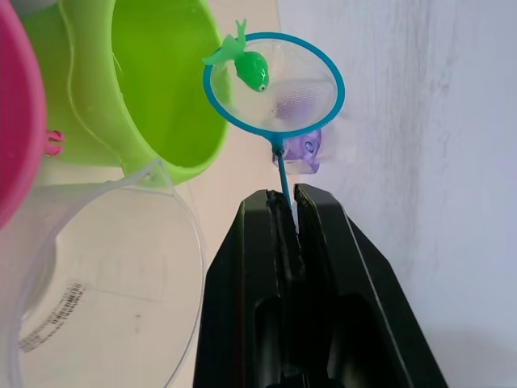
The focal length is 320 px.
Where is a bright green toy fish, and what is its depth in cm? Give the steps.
Pixel: (250, 64)
Opposite edges: (223, 40), (268, 79)
Apparent span = sqrt((268 - 223)**2 + (79 - 40)**2) = 60 px
Actual span ~ 3.3 cm
Distance = focal length * actual span / apparent span = 320 * 3.3 / 60 = 17.6 cm
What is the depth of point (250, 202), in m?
0.079
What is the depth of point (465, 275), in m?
0.727
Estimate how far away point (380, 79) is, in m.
0.617
